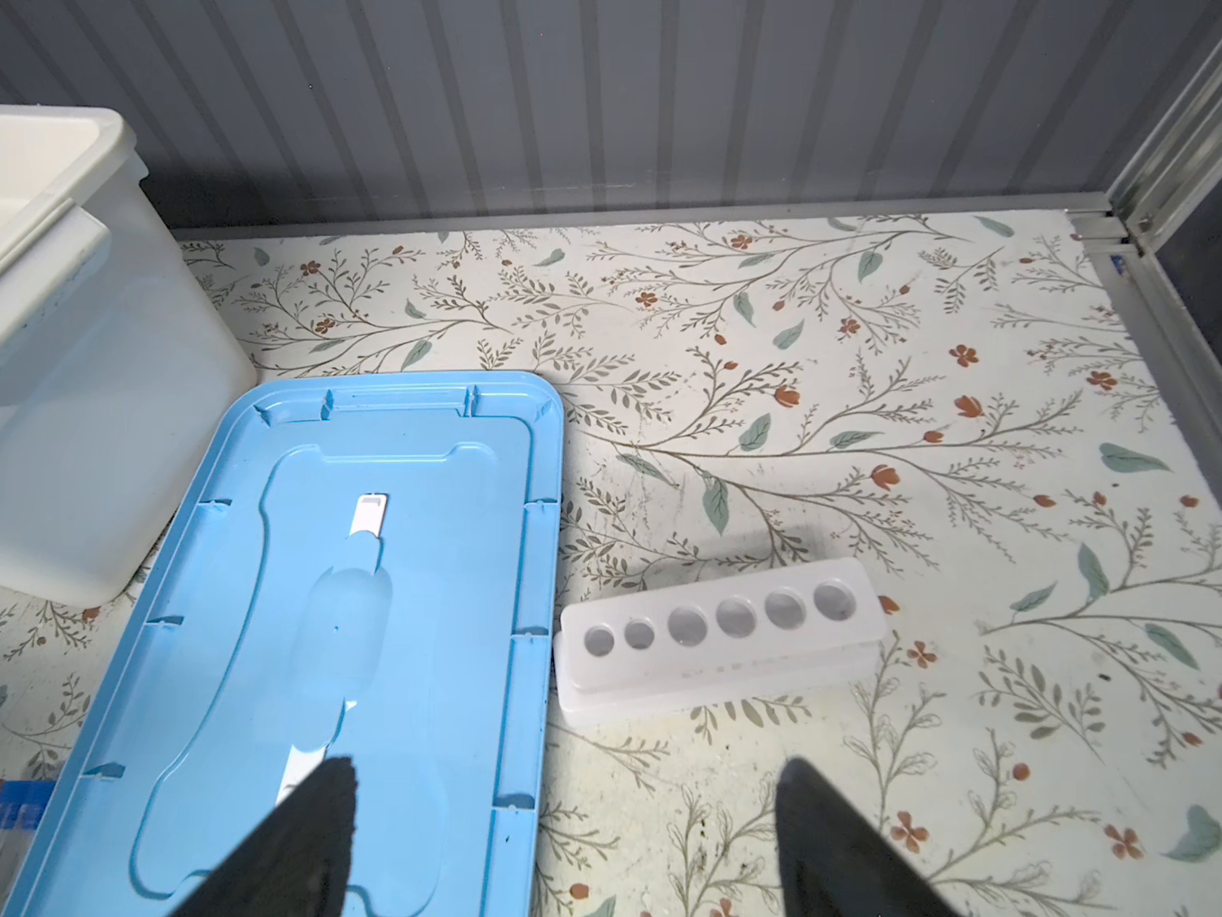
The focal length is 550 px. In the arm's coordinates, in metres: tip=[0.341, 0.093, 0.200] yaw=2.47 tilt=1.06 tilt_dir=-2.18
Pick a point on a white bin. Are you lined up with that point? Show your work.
White bin: pixel (32, 367)
Spot straight below the gripper: (607, 835)
Gap right in the image: about -0.264 m
Gap up in the image: about 0.180 m
Image right, in the arm's axes = (cos(yaw), sin(yaw)) = (cos(2.47), sin(2.47)) = (-0.783, 0.622)
Image up, in the arm's axes = (-sin(yaw), cos(yaw)) = (-0.622, -0.783)
Move = gap right * image right + gap up * image up = -0.264 * (-0.783, 0.622) + 0.180 * (-0.622, -0.783) = (0.095, -0.305) m
Goal = tip + move = (0.341, 0.093) + (0.095, -0.305) = (0.436, -0.212) m
Length of the move = sqrt(0.095^2 + (-0.305)^2) = 0.319 m
Lined up (within 0.02 m)? 0.319 >= 0.02, so no
